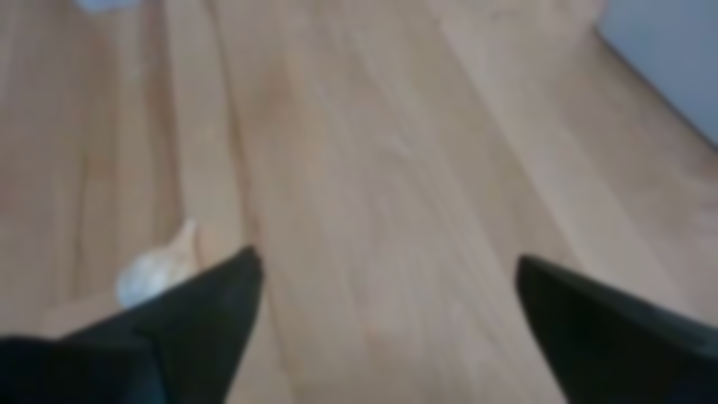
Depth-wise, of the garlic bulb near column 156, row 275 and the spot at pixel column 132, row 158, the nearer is the garlic bulb near column 156, row 275.
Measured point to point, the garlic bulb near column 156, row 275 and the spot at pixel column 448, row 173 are 19 centimeters apart.
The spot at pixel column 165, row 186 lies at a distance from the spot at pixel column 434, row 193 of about 19 centimeters.
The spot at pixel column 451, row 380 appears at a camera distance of 20 centimeters.
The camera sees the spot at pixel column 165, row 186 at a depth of 26 centimeters.
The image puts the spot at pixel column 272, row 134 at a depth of 28 centimeters.
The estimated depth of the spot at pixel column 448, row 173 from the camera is 25 centimeters.
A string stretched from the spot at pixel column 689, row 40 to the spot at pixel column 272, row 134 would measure 30 centimeters.
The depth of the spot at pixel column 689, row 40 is 24 centimeters.
